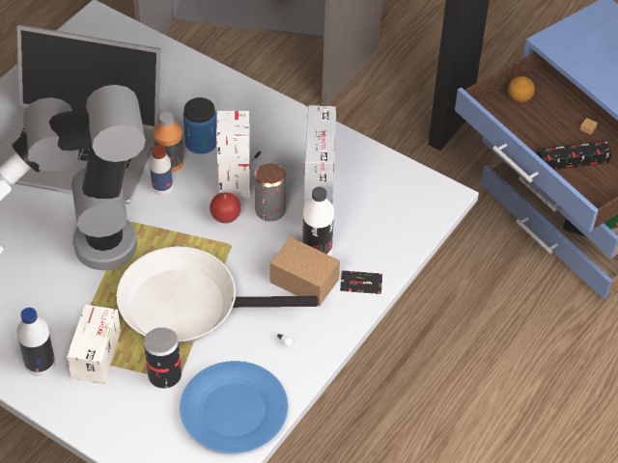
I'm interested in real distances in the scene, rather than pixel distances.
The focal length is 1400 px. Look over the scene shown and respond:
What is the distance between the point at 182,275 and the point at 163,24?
1.540m

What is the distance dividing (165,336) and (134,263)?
0.260 m

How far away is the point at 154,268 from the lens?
290.2cm

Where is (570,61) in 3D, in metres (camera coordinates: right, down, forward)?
(0.667, -0.435, 3.571)

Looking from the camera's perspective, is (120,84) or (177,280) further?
(120,84)

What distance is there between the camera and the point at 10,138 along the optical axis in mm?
3131

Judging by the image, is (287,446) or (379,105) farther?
(379,105)

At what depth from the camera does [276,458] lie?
3.394 meters

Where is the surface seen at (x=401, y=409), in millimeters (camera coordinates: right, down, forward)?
(230, 444, 3488)

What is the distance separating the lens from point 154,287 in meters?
2.885

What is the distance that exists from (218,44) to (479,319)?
126.0 centimetres

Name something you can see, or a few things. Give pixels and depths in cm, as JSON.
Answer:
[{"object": "bottle", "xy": [160, 171], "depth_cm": 298.7}]

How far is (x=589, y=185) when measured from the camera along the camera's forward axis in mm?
3430

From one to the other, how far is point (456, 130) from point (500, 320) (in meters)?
0.673

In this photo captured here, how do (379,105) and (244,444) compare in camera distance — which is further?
(379,105)

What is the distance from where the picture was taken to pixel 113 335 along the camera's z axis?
2.753m

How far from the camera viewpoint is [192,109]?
305.3cm

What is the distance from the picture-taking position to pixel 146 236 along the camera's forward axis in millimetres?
2975
